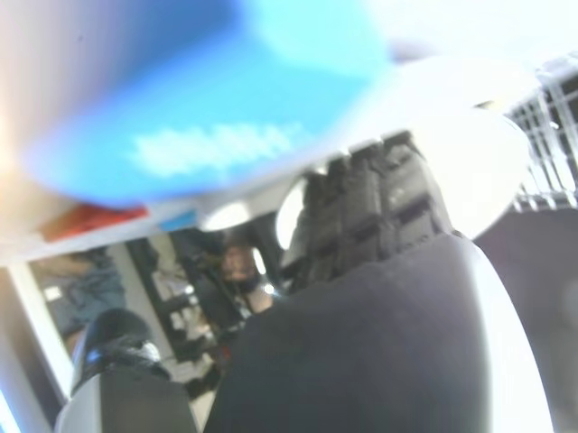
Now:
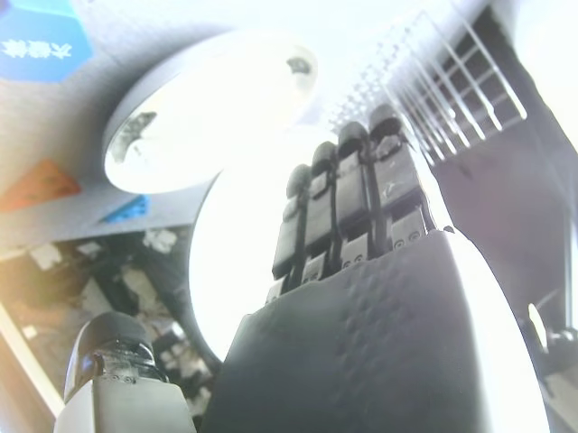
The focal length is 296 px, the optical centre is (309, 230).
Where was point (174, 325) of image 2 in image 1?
[188, 288]
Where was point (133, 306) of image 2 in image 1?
[152, 262]
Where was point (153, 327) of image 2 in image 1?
[168, 287]
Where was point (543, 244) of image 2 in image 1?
out of view
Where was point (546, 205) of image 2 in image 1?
out of view
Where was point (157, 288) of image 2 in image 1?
[178, 250]
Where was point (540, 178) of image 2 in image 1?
out of view
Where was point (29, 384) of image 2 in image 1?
[48, 370]
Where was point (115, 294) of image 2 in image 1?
[137, 249]
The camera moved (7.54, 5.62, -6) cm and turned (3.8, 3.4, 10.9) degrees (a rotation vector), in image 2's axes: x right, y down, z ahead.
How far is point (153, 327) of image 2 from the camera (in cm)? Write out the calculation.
Match in image 1: (168, 287)
Lens distortion: small
Corrected for the turn = (168, 287) rotated by (-3.8, -3.4, -10.9) degrees = (159, 338)
Parallax in y = 338 - 327 = 11 px
Pixels from centre = 338 - 230 = 108 px
Depth = (focal length · move down - pixels from centre · move ahead) / parallax = (296 · 5.62 - 108 · (-6)) / 11 = (1663.52 - (-648)) / 11 = 2311.52 / 11 = 210.1 cm
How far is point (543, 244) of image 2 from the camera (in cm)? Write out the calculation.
Match in image 1: out of view, so can't triangulate
Depth by eye ≈ 57.2 cm
